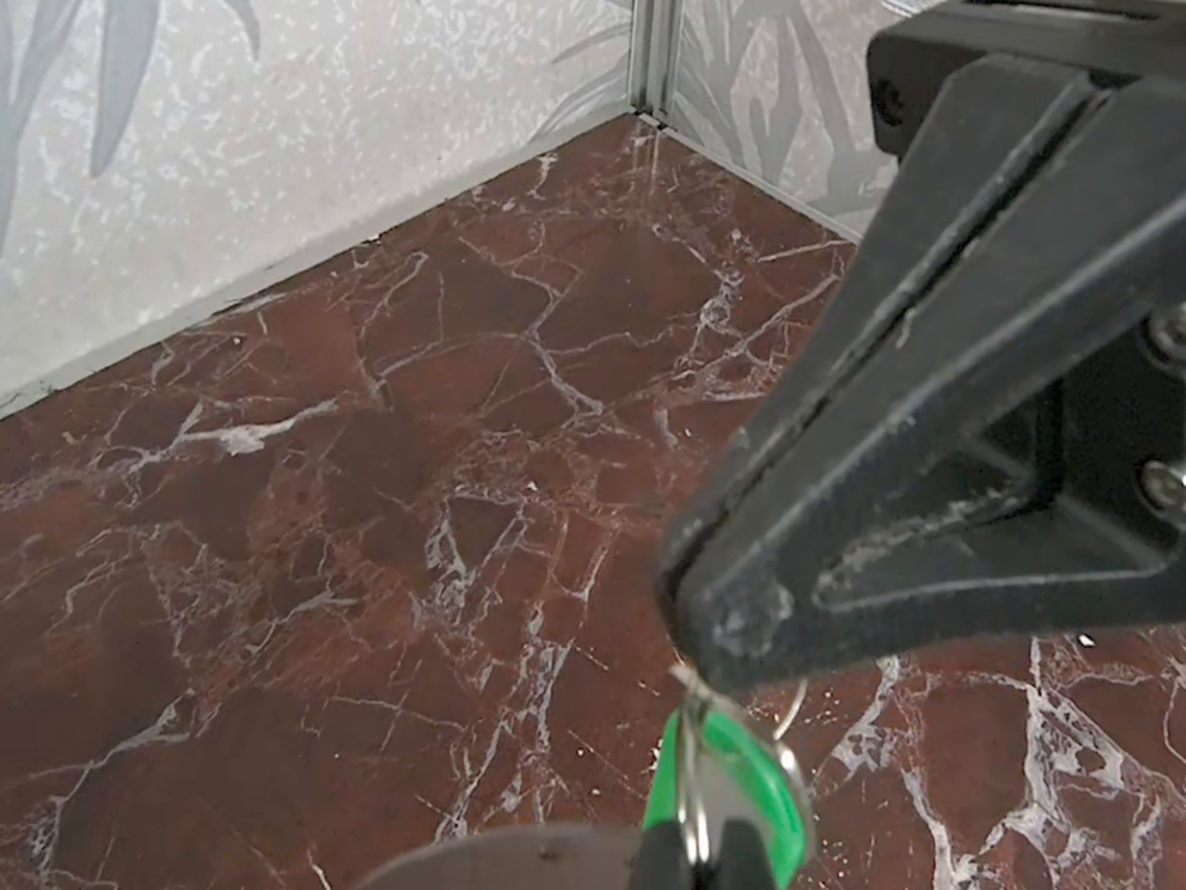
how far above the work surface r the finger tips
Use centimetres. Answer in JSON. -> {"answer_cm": 33}
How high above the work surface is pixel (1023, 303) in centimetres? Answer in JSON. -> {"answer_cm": 37}
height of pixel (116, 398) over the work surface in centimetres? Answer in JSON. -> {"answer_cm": 0}
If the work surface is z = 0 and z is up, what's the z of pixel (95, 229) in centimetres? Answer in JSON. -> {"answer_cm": 5}
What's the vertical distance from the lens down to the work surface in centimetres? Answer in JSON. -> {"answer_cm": 43}
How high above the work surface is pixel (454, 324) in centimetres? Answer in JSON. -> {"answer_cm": 0}
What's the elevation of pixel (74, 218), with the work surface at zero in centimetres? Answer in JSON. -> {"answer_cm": 7}
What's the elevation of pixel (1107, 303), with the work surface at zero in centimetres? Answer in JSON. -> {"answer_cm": 37}
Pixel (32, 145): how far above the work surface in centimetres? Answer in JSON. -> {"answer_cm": 11}
